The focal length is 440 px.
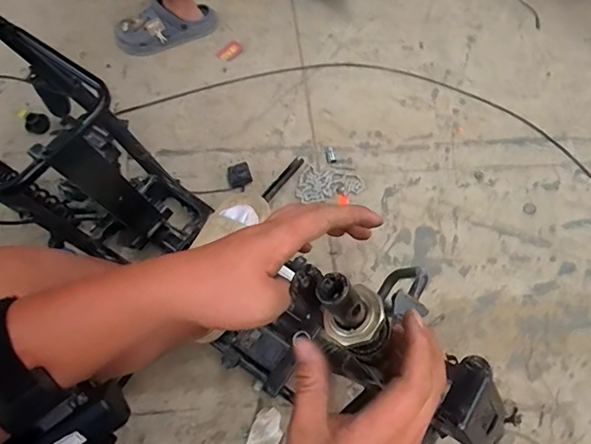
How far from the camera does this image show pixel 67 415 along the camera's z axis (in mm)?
329

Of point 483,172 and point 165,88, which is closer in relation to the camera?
point 483,172

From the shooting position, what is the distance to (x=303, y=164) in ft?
3.379

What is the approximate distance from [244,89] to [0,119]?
1.945 ft

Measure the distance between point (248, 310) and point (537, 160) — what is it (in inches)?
37.41

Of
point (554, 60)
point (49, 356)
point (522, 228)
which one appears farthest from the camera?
point (554, 60)

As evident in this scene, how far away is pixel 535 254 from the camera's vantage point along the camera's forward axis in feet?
3.036

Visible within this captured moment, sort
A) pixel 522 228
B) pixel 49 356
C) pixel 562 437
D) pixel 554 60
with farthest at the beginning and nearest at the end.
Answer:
pixel 554 60
pixel 522 228
pixel 562 437
pixel 49 356

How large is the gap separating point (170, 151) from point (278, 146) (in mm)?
259

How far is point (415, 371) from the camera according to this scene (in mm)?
279

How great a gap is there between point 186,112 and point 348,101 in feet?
1.331

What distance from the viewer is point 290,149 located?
1075 mm

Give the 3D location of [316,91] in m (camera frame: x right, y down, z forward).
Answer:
(0.057, -0.339, 1.135)

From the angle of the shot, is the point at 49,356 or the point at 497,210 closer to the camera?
the point at 49,356

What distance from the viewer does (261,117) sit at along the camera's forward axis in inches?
43.76

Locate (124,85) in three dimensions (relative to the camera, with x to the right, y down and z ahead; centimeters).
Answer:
(-44.3, -35.9, 118.7)

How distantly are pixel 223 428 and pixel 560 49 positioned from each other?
4.035 feet

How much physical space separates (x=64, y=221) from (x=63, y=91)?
24.6cm

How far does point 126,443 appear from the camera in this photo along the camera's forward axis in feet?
2.809

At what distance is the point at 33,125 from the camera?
3.590 ft

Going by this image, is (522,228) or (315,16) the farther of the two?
(315,16)

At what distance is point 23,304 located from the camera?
0.313 meters

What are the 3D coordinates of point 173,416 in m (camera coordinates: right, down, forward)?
(-0.221, 0.357, 0.867)
